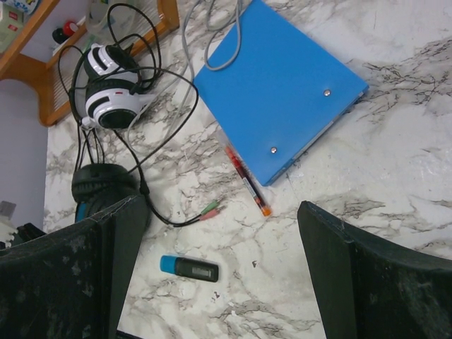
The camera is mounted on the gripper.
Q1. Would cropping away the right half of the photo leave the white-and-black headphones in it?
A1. yes

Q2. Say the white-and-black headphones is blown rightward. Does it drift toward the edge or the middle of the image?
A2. the middle

